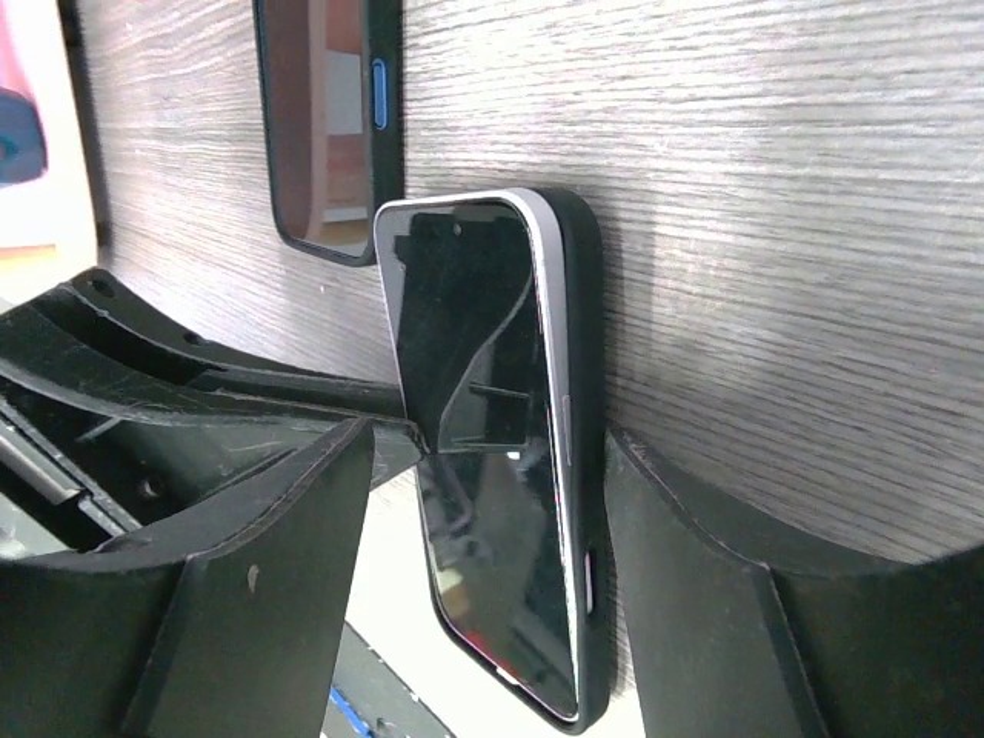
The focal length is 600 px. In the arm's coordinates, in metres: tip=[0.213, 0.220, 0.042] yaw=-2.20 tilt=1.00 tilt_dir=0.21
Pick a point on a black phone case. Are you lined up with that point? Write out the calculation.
Black phone case: at (377, 31)
Spot straight below the gripper: (507, 432)
Error right in the picture ≈ -0.059 m
Error up in the picture ≈ 0.103 m
Picture right, in the arm's axes = (cos(yaw), sin(yaw)) = (cos(-2.20), sin(-2.20)) = (-0.589, -0.808)
Picture up, in the arm's axes = (-sin(yaw), cos(yaw)) = (0.808, -0.589)
Move = error right × picture right + error up × picture up = -0.059 × (-0.589, -0.808) + 0.103 × (0.808, -0.589) = (0.118, -0.013) m
Goal = tip + move = (0.213, 0.220) + (0.118, -0.013) = (0.331, 0.207) m
Distance to move = √(0.118² + (-0.013)²) = 0.119 m
Lined up (within 0.02 m)? 0.119 ≥ 0.02, so no
